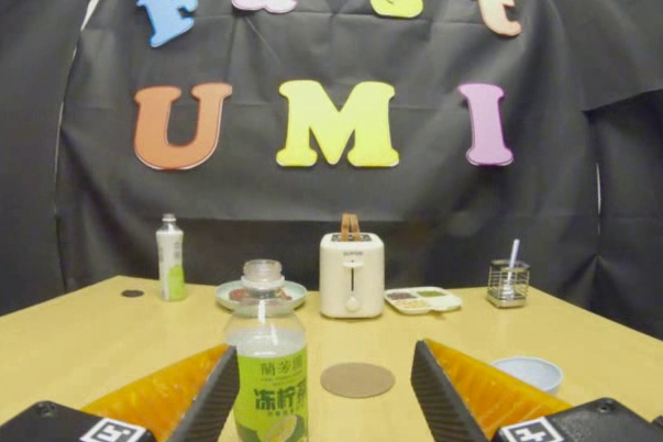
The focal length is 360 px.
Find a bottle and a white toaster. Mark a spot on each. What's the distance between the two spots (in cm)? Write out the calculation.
Bottle: at (269, 376), depth ≈ 20.1 cm
White toaster: at (351, 275), depth ≈ 66.9 cm
Offset across the image ≈ 8.3 cm
Depth offset = 66.9 - 20.1 = 46.8 cm
Distance = √(offset across the image² + depth offset²) = √(8.3² + 46.8²) = 47.5 cm
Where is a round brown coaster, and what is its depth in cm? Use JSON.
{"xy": [357, 379], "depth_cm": 40.7}
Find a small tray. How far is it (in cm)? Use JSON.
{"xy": [423, 300], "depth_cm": 74.8}
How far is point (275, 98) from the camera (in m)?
1.002
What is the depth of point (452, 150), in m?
0.996
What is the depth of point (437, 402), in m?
0.104
